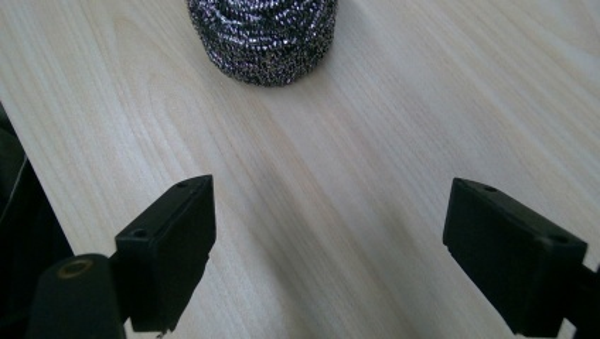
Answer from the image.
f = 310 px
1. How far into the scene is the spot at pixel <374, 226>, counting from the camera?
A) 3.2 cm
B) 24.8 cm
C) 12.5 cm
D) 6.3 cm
C
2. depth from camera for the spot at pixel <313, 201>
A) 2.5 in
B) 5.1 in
B
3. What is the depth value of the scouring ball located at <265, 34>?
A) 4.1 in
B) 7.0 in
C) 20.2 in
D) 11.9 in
A
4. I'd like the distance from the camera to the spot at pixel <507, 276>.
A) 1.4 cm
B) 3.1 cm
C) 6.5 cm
C
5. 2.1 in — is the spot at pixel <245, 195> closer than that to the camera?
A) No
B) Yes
A
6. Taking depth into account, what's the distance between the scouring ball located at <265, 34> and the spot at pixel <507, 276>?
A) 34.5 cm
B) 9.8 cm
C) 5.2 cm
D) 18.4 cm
B
